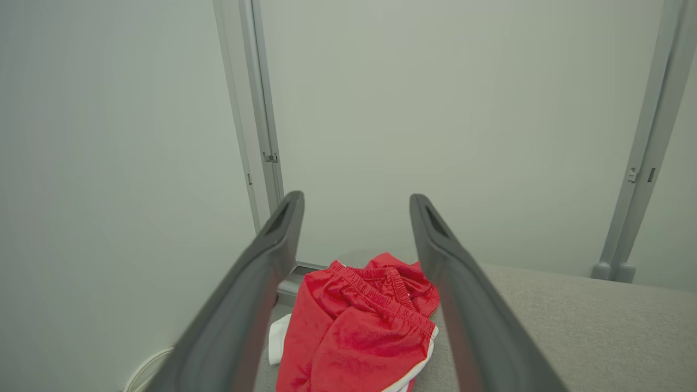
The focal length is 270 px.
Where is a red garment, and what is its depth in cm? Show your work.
Position in the image: (361, 328)
Edge pixels: (289, 322), (432, 322)
Size in pixels = 432 − 289 = 143 px
Physical size ≈ 15.8 cm
Depth = focal length × physical size ÷ size in pixels = 270 × 15.8 ÷ 143 = 29.8 cm
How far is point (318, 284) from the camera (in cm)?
32.4
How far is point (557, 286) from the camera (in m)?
0.385
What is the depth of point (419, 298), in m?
0.370
